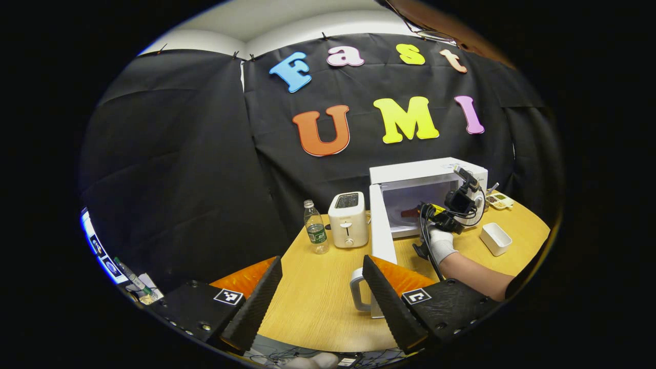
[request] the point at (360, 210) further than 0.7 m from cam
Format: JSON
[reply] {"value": false}
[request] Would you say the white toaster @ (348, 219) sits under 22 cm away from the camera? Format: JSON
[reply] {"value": false}
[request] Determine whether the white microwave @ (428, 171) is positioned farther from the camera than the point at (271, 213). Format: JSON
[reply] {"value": false}
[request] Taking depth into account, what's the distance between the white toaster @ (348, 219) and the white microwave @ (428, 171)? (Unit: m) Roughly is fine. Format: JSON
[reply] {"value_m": 0.31}
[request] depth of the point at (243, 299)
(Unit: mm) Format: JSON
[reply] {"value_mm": 62}
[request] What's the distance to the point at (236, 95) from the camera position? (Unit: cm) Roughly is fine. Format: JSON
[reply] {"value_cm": 69}
